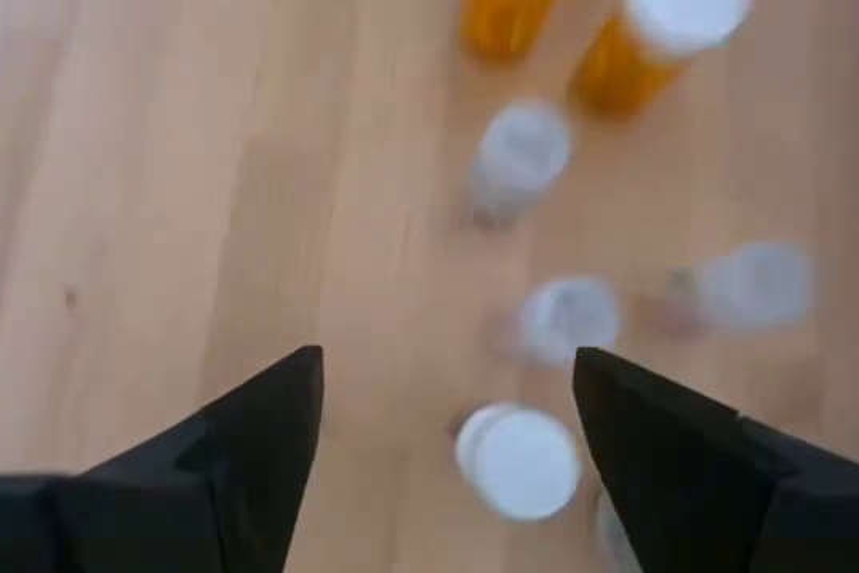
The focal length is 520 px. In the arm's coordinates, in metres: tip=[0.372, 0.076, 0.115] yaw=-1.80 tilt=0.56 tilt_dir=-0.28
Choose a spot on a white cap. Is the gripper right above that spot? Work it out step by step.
White cap: pixel (682, 26)
Spot straight below the gripper: (412, 387)
Offset right in the picture: about 0.099 m
Offset up in the picture: about 0.133 m
Picture right, in the arm's axes = (cos(yaw), sin(yaw)) = (cos(-1.80), sin(-1.80)) = (-0.227, -0.974)
Picture up, in the arm's axes = (-sin(yaw), cos(yaw)) = (0.974, -0.227)
Move = offset right * picture right + offset up * picture up = 0.099 * (-0.227, -0.974) + 0.133 * (0.974, -0.227) = (0.107, -0.127) m
Target = tip + move = (0.372, 0.076) + (0.107, -0.127) = (0.479, -0.051) m
Length of the move = sqrt(0.107^2 + (-0.127)^2) = 0.166 m
Lined up (within 0.02 m)? 0.166 >= 0.02, so no
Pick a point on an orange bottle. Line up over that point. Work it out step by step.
Orange bottle: pixel (501, 23)
Spot straight below the gripper: (412, 387)
Offset right in the picture: about 0.042 m
Offset up in the picture: about 0.167 m
Picture right, in the arm's axes = (cos(yaw), sin(yaw)) = (cos(-1.80), sin(-1.80)) = (-0.227, -0.974)
Picture up, in the arm's axes = (-sin(yaw), cos(yaw)) = (0.974, -0.227)
Move = offset right * picture right + offset up * picture up = 0.042 * (-0.227, -0.974) + 0.167 * (0.974, -0.227) = (0.153, -0.079) m
Target = tip + move = (0.372, 0.076) + (0.153, -0.079) = (0.525, -0.003) m
Length of the move = sqrt(0.153^2 + (-0.079)^2) = 0.172 m
Already lined up (within 0.02 m)? 0.172 >= 0.02, so no
